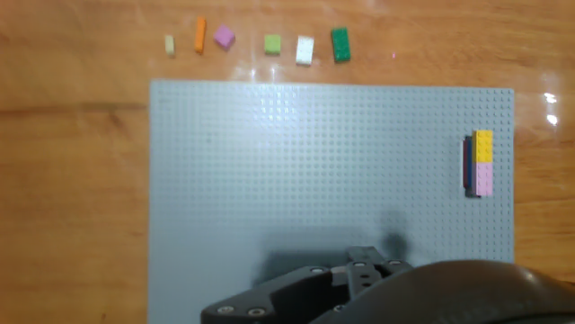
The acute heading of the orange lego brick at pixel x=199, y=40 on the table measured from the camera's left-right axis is 82 deg.
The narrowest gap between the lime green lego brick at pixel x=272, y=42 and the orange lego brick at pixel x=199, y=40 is 6.0 cm.
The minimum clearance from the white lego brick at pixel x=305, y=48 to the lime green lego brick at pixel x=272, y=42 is 1.7 cm.
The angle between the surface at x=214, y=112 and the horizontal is 0 deg.
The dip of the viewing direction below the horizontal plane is 87 deg.
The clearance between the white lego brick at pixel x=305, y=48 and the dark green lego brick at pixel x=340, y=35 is 1.9 cm.
